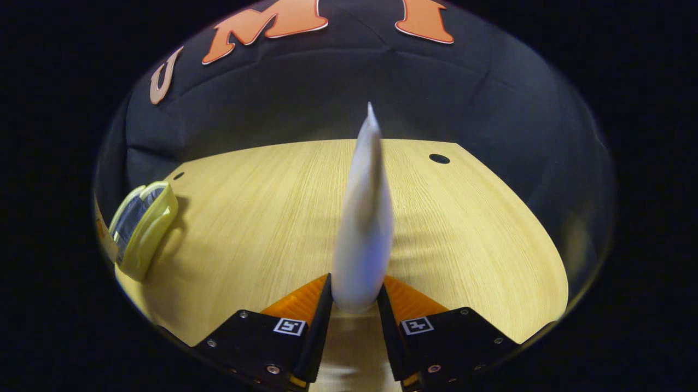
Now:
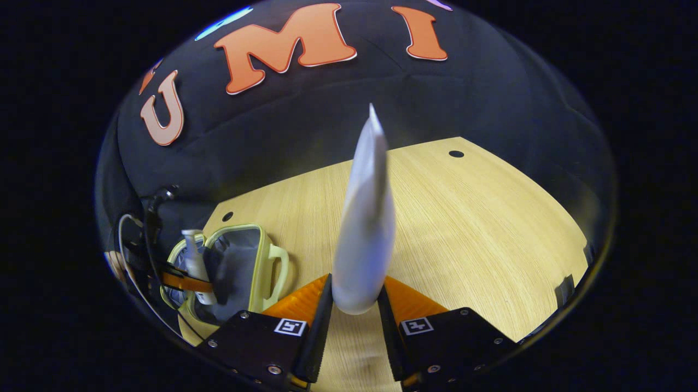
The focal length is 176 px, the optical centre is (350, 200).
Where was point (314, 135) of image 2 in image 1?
[267, 106]
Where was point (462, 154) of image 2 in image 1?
[447, 160]
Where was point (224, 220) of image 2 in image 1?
[174, 178]
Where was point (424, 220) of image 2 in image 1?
[320, 230]
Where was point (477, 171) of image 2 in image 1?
[461, 183]
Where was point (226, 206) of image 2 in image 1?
[185, 168]
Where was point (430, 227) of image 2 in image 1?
[320, 242]
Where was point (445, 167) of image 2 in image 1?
[410, 168]
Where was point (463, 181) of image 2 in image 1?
[426, 191]
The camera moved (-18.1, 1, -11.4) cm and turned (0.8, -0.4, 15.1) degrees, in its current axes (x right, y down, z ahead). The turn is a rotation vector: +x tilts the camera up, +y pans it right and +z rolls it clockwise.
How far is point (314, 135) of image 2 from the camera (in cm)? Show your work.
In image 1: (267, 106)
Lens distortion: too large to triangulate
Depth by eye ≈ 49.0 cm
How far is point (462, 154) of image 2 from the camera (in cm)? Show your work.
In image 1: (447, 160)
Lens distortion: too large to triangulate
Depth by eye ≈ 50.8 cm
